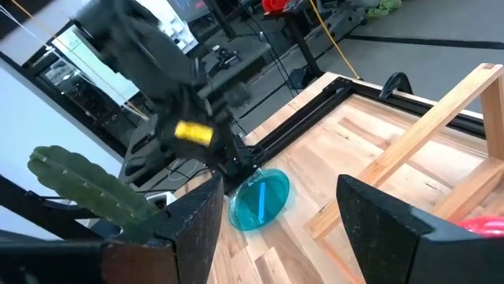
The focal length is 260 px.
**More than 70 mm wide: is that true of the teal plate? Return a boolean.**
True

**Order the cactus and the teal plate by distance to the camera: which is closest? Reply in plain English.**
Should be the cactus.

